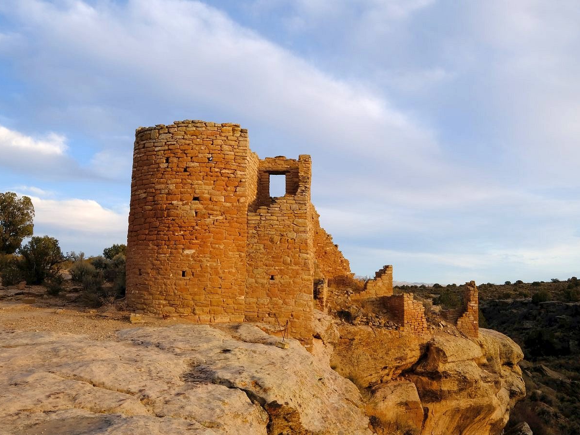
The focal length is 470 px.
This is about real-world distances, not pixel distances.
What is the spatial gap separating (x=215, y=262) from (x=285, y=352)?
8.89ft

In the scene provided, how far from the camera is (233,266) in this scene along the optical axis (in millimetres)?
10252

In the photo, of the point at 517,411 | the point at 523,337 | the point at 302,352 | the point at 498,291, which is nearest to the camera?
the point at 302,352

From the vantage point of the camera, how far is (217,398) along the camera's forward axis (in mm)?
5677

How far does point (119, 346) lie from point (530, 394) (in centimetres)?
1974

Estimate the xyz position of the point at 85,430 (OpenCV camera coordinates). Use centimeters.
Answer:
(-182, 190, 423)

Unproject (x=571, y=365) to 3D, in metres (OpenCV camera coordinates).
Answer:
(15.33, 8.07, 25.83)

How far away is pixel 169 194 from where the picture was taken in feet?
33.4

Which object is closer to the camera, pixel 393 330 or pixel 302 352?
pixel 302 352

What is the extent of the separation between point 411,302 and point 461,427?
401 centimetres

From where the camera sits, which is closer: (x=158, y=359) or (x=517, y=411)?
(x=158, y=359)

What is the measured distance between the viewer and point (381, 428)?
9.94 meters

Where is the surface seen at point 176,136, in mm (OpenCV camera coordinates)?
(-2477, -1778, 10372)

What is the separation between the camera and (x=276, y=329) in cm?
1005

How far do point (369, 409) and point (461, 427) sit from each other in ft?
14.6

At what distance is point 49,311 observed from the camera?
1050cm

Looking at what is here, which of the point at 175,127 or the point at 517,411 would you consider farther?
the point at 517,411

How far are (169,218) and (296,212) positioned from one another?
2785 mm

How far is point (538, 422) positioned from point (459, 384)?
871 centimetres

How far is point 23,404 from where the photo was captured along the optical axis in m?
4.56

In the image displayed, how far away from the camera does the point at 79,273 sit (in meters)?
16.0

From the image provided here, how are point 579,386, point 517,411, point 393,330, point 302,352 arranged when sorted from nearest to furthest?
point 302,352 → point 393,330 → point 517,411 → point 579,386

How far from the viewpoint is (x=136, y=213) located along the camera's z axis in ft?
34.6
